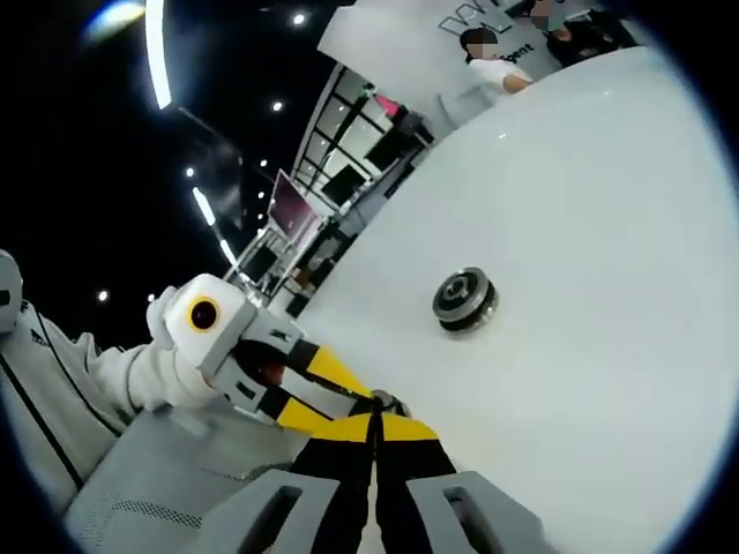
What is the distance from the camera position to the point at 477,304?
0.433ft

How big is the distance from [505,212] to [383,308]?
16.1cm

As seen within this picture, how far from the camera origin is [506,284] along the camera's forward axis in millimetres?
145

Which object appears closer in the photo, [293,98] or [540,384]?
[540,384]

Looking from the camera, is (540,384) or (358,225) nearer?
(540,384)

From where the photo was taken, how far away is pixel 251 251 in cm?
477.2

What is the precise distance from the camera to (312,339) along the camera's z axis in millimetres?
400

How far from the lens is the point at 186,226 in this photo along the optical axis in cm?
279.5

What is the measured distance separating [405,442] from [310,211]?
78.5 cm

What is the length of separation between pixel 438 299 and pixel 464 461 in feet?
0.339

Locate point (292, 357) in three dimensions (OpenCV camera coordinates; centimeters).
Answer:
(-5.5, 4.4, 16.0)

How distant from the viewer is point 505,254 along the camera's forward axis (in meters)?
0.164

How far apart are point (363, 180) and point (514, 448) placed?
300.0 cm

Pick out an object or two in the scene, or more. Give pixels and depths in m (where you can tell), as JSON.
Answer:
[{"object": "metal wheel", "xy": [390, 403], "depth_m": 0.128}, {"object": "white bench", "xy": [601, 230]}]

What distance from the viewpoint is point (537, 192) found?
0.171 metres

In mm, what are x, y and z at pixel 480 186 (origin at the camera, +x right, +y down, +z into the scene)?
(144, -142, 278)

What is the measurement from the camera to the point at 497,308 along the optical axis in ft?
0.453
